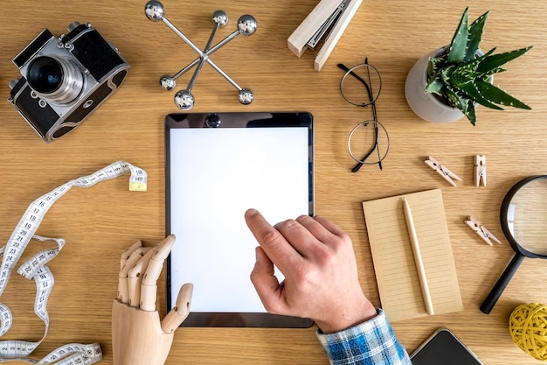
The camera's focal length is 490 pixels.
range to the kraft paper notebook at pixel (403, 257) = 56.7 centimetres.
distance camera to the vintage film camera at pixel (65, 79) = 50.4 centimetres.
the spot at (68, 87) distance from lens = 51.0 centimetres.
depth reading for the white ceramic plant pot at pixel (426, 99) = 52.3 centimetres.
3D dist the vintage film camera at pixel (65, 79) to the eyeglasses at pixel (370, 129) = 33.9 centimetres.
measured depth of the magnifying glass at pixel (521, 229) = 55.7 centimetres.
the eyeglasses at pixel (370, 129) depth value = 57.1 centimetres.
